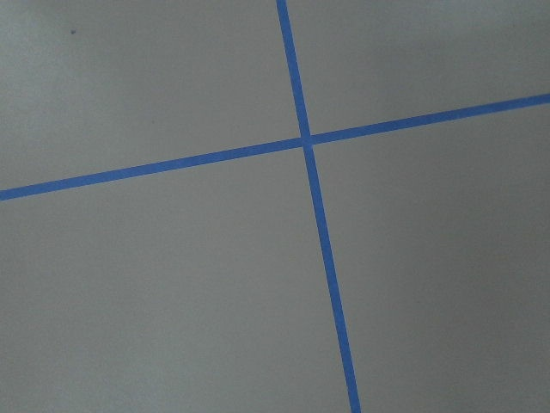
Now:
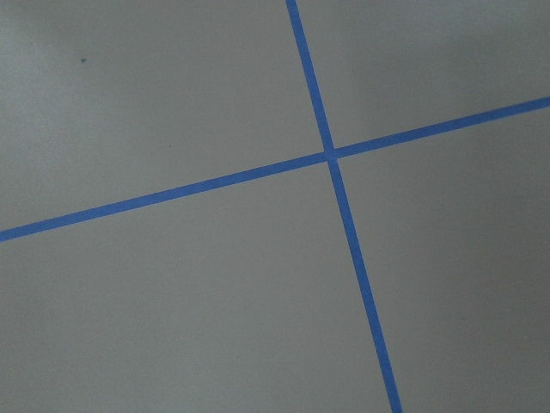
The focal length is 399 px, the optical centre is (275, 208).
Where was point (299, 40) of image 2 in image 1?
[284, 27]
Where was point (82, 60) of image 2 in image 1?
[72, 32]
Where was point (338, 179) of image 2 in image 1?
[311, 164]
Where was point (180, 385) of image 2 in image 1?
[150, 348]
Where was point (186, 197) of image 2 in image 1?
[166, 172]
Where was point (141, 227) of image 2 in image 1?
[120, 198]
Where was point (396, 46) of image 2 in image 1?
[377, 39]
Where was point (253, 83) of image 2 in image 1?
[236, 66]
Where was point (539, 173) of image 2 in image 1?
[501, 171]
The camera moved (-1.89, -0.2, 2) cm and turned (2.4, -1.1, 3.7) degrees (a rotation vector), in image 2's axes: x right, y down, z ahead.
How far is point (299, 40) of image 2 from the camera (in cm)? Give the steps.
In image 1: (284, 27)
Lens distortion: small
Corrected for the turn = (284, 27) rotated by (-2.4, 1.1, -3.7) degrees = (280, 46)
Disparity in x = 280 - 299 = -19 px
Pixels from centre = 280 - 275 = 5 px
Depth = (focal length · move right - pixels from centre · move ahead) / disparity = (399 · (-1.89) - 5 · 2) / (-19) = (-754.11 - 10) / (-19) = -764.11 / (-19) = 40.2 cm
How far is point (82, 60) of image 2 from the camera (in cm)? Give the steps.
In image 1: (72, 32)
Lens distortion: small
Corrected for the turn = (72, 32) rotated by (-2.4, 1.1, -3.7) degrees = (75, 66)
Disparity in x = 75 - 82 = -7 px, too small to triangulate
Estimated depth ≈ 40.2 cm
